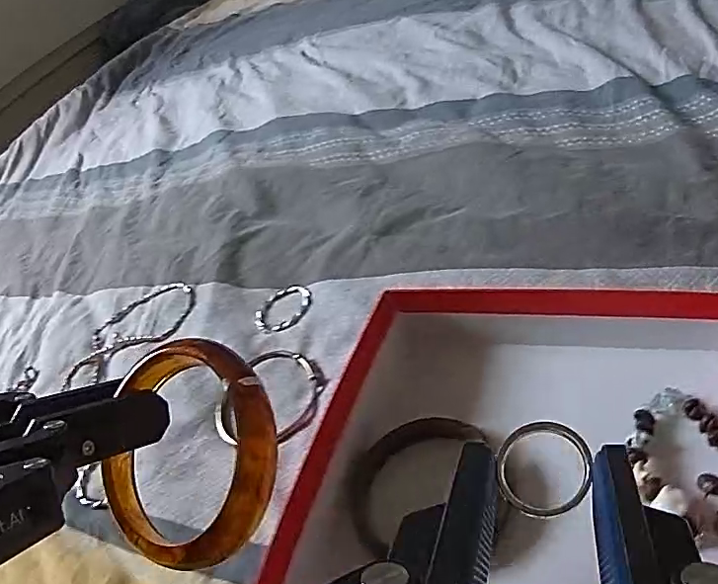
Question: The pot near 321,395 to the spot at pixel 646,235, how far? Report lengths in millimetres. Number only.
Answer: pot not visible

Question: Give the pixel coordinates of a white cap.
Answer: no white cap in this image

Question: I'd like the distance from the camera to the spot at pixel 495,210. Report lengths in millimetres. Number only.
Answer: 399

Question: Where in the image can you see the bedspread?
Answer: 629,147

